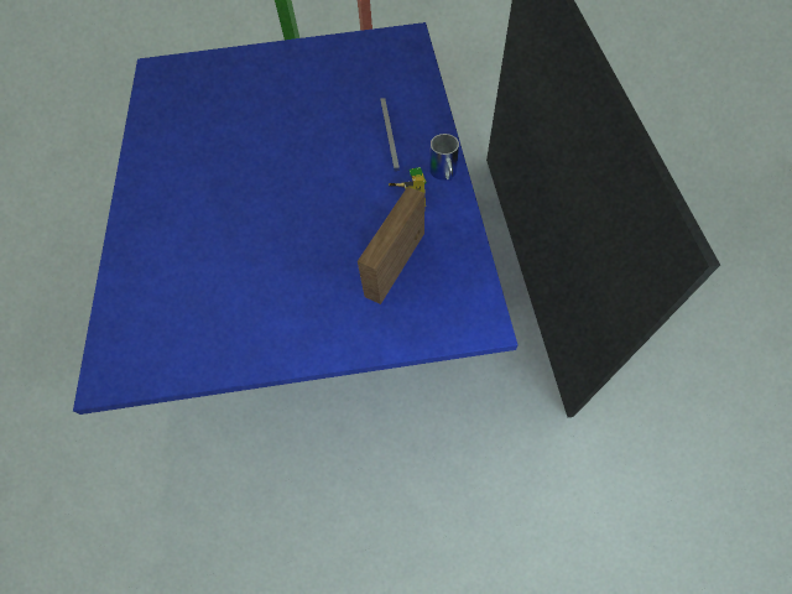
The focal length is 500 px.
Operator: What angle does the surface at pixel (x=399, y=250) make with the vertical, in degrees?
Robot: 0
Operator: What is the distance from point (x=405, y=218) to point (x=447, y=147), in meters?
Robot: 0.33
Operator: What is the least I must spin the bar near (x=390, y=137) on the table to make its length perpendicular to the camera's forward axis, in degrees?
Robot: 82
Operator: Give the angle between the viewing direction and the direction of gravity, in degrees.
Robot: 29
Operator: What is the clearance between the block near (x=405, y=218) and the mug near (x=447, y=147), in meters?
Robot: 0.15
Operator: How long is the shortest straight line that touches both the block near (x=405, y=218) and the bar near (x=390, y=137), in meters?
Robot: 0.19
